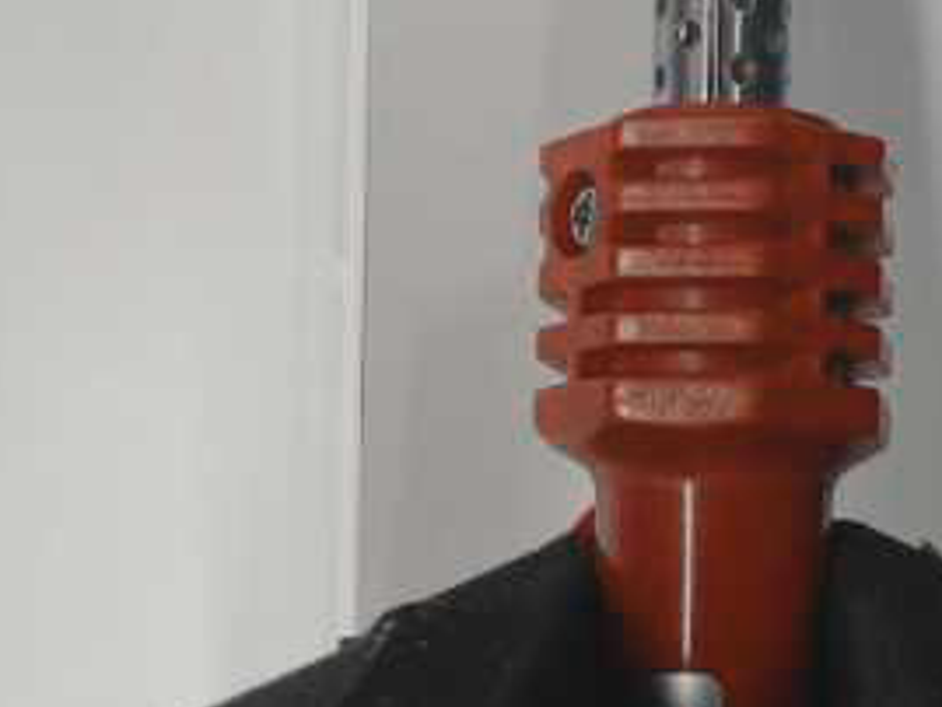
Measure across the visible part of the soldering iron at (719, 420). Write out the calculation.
Actual span: about 2.4 cm
Opposite edges: (537, 420), (884, 420)
Span in pixels = 884 - 537 = 347 px
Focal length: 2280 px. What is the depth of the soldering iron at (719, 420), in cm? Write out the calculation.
Distance from the camera = focal length * actual span / span in pixels = 2280 * 2.4 / 347 = 15.8 cm
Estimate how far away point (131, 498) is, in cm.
20.3
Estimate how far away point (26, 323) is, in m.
0.199
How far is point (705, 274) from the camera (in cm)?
14.7
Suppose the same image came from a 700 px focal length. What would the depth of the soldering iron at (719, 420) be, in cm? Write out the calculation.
Distance from the camera = focal length * actual span / span in pixels = 700 * 2.4 / 347 = 4.8 cm
